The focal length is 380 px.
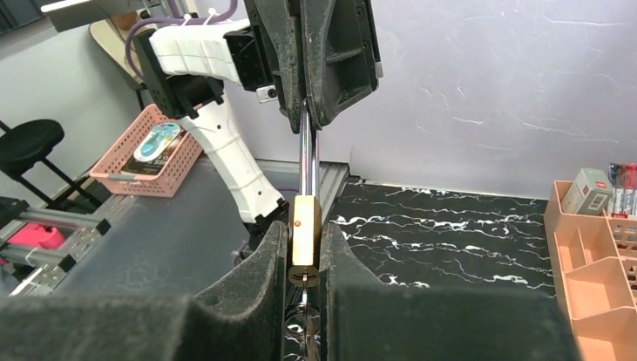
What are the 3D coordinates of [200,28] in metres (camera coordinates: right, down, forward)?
(-0.130, -0.169, 0.423)

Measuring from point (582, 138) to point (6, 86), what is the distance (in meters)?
2.486

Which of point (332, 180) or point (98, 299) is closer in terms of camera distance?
point (98, 299)

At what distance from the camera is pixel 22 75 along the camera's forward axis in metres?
2.030

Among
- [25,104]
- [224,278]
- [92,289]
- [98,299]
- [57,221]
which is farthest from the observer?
[25,104]

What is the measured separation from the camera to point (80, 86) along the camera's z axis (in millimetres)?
2359

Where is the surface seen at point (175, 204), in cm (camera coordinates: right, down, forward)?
(-34.5, 5.8, 92.0)

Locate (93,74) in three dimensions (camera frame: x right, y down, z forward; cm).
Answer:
(-143.4, -67.5, 243.9)

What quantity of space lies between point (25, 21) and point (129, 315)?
2.623 meters

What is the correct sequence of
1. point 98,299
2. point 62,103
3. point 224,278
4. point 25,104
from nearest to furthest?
point 98,299 < point 224,278 < point 25,104 < point 62,103

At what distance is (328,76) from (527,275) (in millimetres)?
598

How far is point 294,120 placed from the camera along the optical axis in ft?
0.528

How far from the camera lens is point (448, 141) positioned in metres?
0.780

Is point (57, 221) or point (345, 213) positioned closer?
point (345, 213)

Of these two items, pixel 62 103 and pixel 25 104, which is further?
pixel 62 103

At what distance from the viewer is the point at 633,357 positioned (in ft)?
1.482

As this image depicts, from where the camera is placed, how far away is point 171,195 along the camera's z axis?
3.086 ft

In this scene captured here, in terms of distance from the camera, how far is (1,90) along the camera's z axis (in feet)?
6.383

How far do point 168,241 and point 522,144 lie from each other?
29.92 inches

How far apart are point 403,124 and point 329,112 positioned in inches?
25.69

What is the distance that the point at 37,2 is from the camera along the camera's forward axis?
2049 mm

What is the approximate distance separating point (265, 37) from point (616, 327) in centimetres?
57.6

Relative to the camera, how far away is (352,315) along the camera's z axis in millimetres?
40
